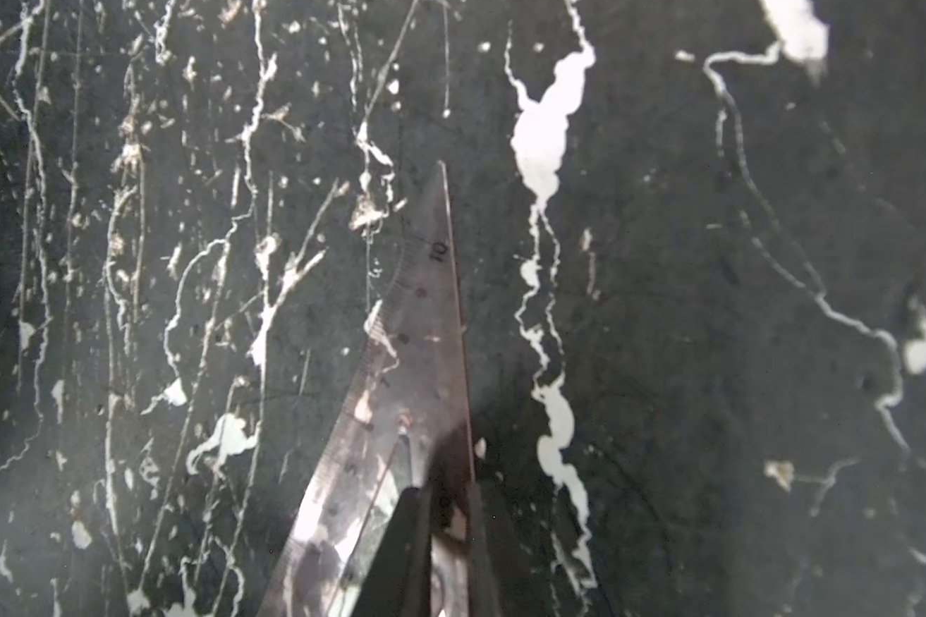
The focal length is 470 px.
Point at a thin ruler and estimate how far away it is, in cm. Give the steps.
Location: (399, 443)
Opposite edges: (342, 408), (471, 456)
Apparent size = √((471 − 342)² + (456 − 408)²) = 138 px
Physical size ≈ 2.7 cm
Distance = focal length × physical size ÷ apparent size = 470 × 2.7 ÷ 138 = 9.2 cm
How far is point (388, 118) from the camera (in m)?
0.094
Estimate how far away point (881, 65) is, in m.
0.073
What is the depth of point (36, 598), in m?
0.119
